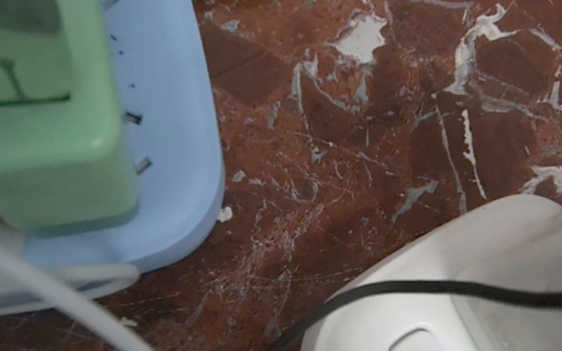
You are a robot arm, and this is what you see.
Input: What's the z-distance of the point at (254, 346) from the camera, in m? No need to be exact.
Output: Somewhere near 0.15 m.
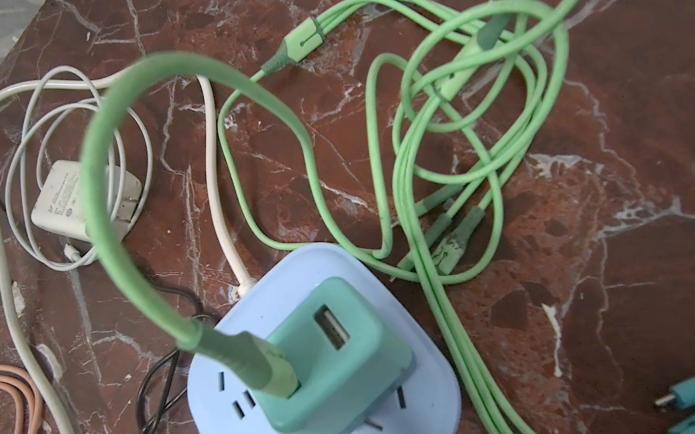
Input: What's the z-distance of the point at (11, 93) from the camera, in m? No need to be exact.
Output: Somewhere near 0.31 m.
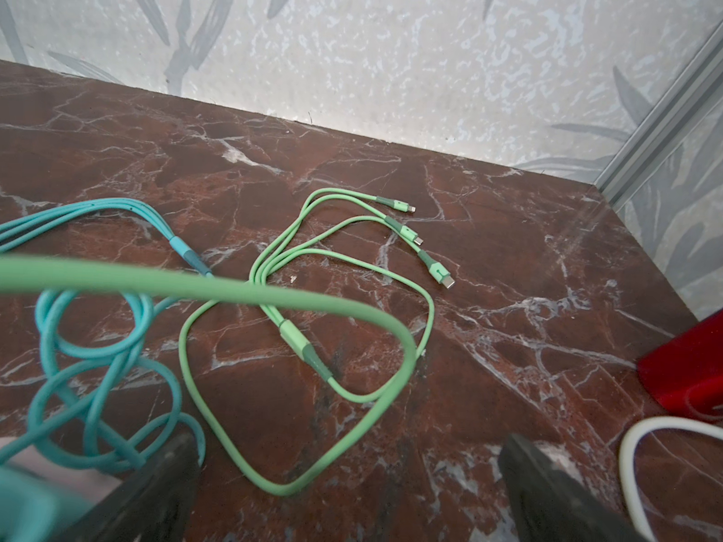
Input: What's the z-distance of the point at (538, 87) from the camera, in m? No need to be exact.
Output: Somewhere near 0.38 m.
